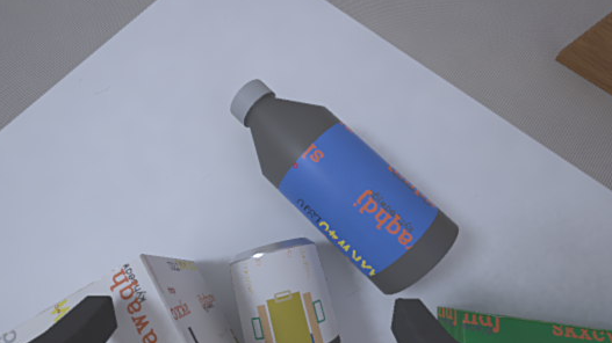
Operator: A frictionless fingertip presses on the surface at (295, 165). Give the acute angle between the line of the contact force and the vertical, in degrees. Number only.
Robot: 38
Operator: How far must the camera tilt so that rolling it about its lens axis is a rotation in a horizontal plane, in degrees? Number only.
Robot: 20
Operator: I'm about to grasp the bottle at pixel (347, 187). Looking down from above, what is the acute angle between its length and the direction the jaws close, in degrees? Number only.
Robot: 45
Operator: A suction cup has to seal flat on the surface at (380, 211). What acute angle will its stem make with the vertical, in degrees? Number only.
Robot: 12
